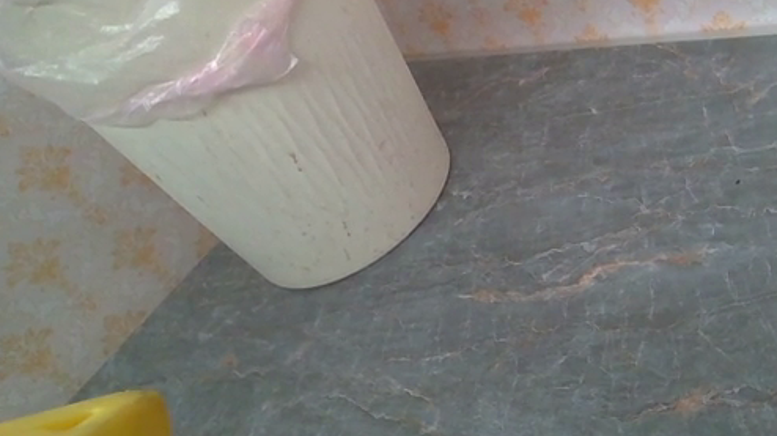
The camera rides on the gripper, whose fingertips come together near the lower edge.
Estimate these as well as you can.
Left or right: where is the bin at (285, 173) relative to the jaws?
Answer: left
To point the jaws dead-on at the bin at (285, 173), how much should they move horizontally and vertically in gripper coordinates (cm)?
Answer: left: 14.2 cm / down: 11.3 cm
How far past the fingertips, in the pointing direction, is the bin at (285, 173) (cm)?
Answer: 34.2 cm
